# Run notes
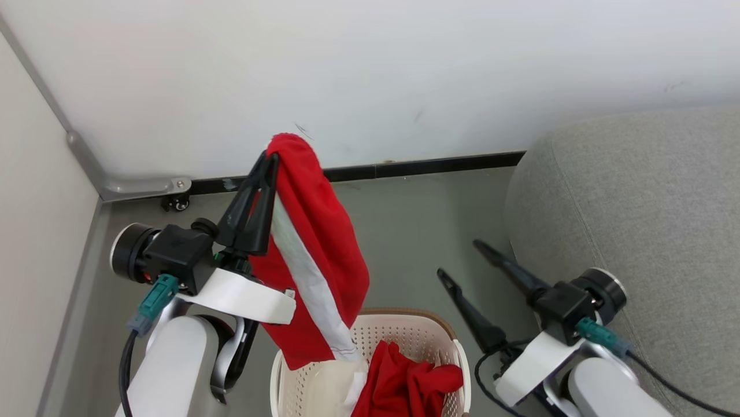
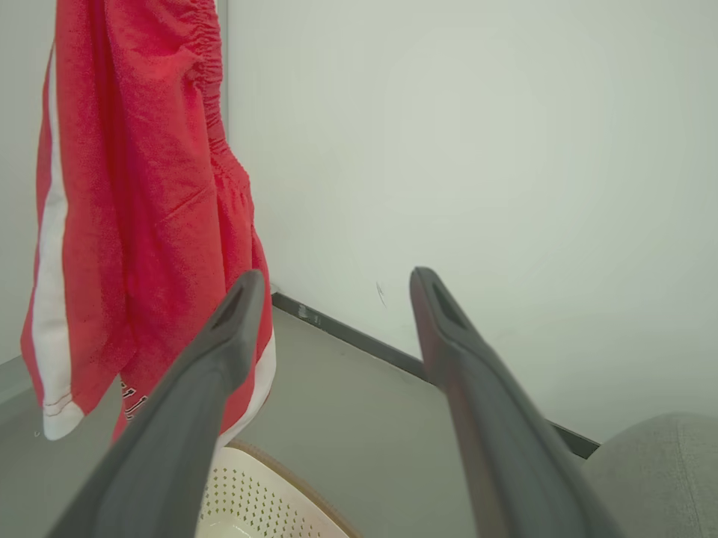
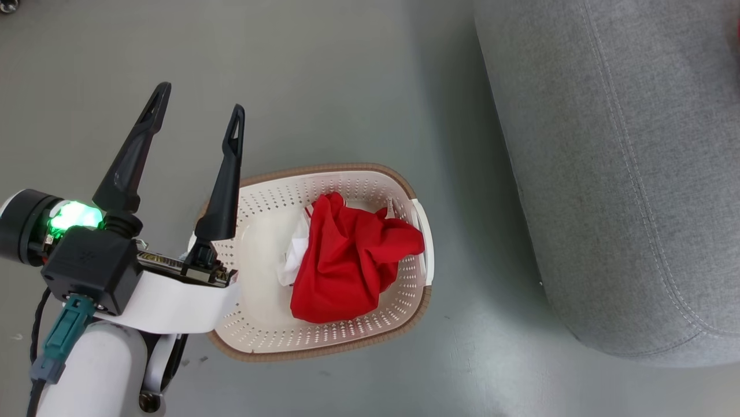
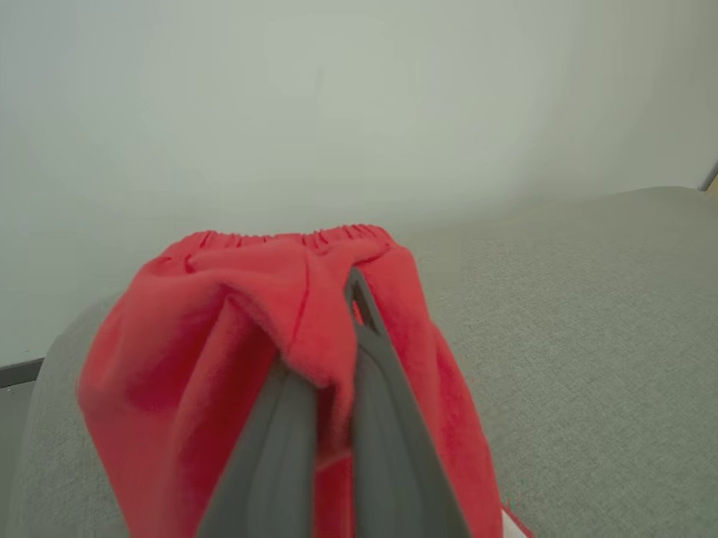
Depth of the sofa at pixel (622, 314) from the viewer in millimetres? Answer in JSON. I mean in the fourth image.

{"value_mm": 354}

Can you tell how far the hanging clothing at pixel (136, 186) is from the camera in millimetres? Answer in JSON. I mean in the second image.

{"value_mm": 168}

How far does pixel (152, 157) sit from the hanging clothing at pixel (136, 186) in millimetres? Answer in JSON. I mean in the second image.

{"value_mm": 18}

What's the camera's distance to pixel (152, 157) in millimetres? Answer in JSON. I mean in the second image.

{"value_mm": 161}

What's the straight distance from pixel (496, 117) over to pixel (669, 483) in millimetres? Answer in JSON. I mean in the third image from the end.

{"value_mm": 564}

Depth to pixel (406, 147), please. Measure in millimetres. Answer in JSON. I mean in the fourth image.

{"value_mm": 655}

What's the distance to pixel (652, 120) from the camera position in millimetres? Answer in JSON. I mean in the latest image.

{"value_mm": 841}

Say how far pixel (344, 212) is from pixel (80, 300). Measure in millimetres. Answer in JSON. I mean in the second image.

{"value_mm": 738}

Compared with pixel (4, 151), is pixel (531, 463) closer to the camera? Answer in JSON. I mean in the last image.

{"value": true}

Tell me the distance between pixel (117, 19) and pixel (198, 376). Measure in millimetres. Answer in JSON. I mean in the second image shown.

{"value_mm": 155}

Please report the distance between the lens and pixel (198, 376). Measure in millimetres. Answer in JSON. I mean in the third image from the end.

{"value_mm": 75}

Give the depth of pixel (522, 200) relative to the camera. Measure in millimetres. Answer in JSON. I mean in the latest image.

{"value_mm": 854}

